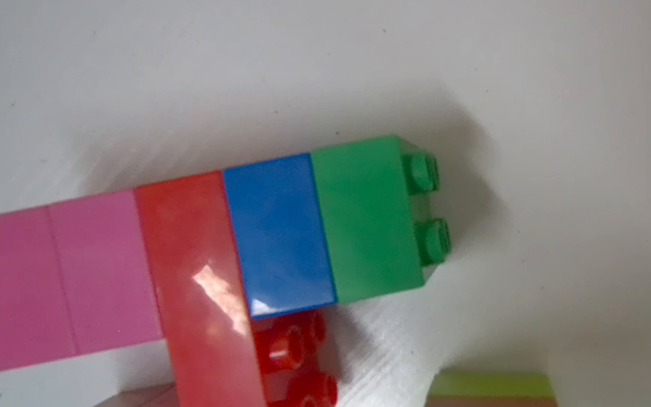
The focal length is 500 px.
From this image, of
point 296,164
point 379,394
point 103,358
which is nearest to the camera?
point 296,164

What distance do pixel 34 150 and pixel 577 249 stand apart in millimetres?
146

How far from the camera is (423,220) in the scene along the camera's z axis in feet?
0.39

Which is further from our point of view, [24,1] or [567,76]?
[24,1]

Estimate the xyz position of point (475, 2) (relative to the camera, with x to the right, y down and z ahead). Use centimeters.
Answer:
(4.0, -5.0, 12.9)

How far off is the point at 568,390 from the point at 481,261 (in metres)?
0.04

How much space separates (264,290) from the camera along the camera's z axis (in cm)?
12.0

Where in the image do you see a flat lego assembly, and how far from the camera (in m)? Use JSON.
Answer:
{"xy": [218, 314], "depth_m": 0.124}

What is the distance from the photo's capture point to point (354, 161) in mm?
113

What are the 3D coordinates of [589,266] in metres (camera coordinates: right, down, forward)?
(0.070, 0.016, 0.122)

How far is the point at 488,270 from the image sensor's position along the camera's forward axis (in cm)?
12.9

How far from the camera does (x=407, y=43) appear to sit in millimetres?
134

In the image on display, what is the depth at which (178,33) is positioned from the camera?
15.1cm

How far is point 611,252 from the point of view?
0.12 metres

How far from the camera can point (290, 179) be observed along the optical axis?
11.7 centimetres

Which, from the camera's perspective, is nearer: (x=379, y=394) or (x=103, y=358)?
(x=379, y=394)
